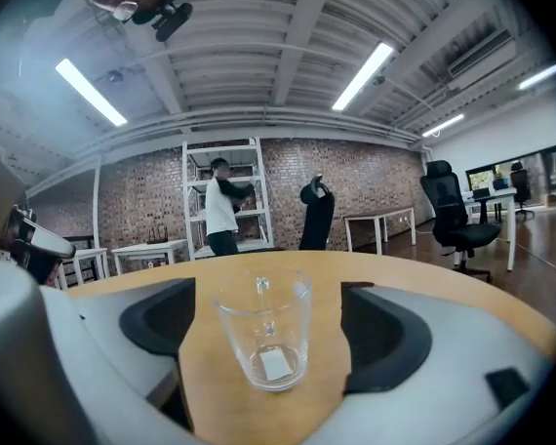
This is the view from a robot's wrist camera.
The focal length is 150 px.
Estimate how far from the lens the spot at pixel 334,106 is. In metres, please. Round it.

The photo places the spot at pixel 334,106 at a depth of 1.7 metres.

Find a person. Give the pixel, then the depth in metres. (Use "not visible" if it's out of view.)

218,209, 1.2 metres

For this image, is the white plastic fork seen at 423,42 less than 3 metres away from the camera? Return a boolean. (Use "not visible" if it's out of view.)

not visible

